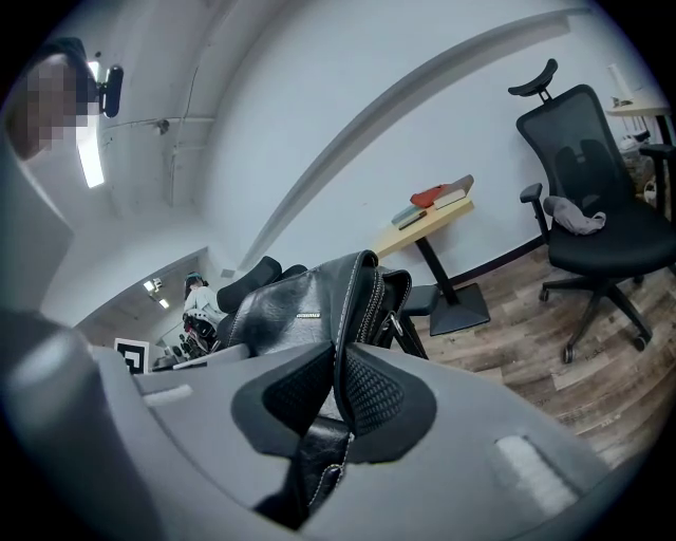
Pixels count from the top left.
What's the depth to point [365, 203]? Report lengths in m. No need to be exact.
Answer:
1.2 metres
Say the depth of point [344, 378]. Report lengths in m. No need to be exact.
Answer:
0.1 metres
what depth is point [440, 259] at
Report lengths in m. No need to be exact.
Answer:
1.1 metres
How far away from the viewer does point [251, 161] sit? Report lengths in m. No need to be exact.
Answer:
1.3 metres
